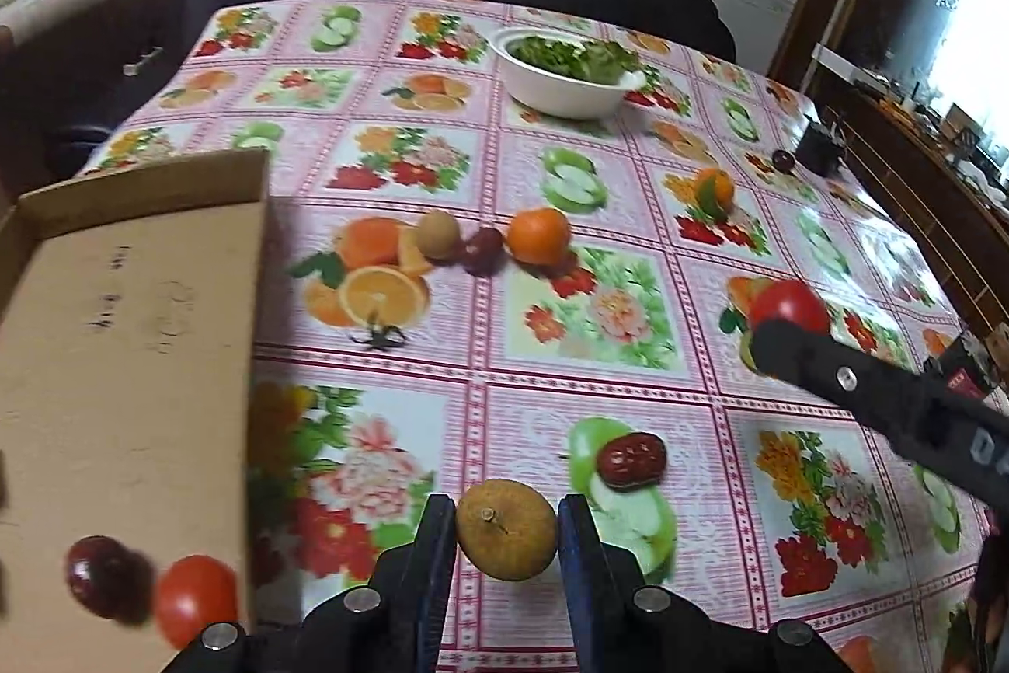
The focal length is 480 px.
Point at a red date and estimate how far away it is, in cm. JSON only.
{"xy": [631, 459], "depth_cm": 18.5}
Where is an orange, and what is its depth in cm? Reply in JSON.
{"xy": [539, 234], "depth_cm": 24.2}
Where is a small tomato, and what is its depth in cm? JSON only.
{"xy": [194, 598], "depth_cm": 11.0}
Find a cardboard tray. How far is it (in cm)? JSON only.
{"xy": [116, 358], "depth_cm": 17.5}
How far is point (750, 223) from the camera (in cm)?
34.6
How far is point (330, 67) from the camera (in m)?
0.381
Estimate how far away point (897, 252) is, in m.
0.389
